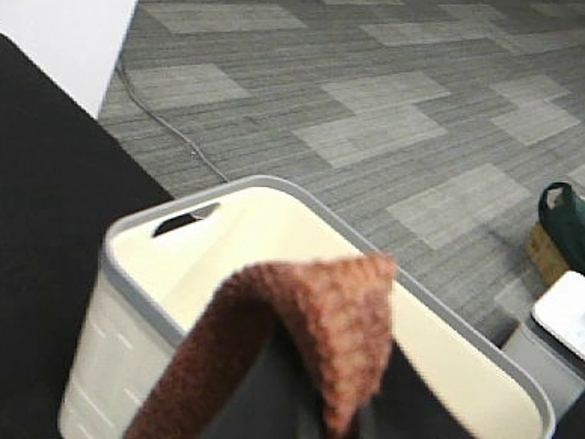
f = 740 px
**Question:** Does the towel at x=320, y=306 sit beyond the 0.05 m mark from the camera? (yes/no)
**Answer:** yes

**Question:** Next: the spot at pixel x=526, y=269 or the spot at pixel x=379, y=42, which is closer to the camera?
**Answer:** the spot at pixel x=526, y=269

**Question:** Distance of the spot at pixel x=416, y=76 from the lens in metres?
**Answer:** about 3.73 m

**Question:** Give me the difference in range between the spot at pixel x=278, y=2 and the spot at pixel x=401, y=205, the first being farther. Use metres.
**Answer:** about 1.17 m

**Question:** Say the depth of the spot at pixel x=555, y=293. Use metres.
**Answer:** about 2.09 m

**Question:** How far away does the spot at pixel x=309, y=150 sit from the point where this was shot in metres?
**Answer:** about 2.73 m

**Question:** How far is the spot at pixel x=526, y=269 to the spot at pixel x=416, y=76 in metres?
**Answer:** about 1.43 m

